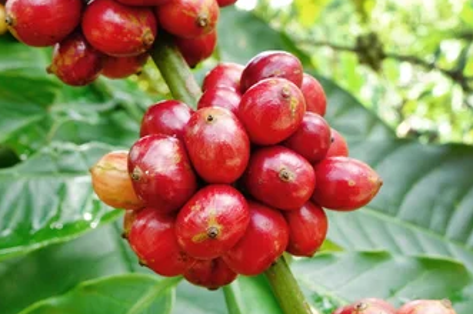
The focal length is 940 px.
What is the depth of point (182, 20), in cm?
17.2
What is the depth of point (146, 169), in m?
0.153
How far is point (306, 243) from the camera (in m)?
0.167
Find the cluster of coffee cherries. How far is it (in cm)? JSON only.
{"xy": [237, 174], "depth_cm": 15.8}
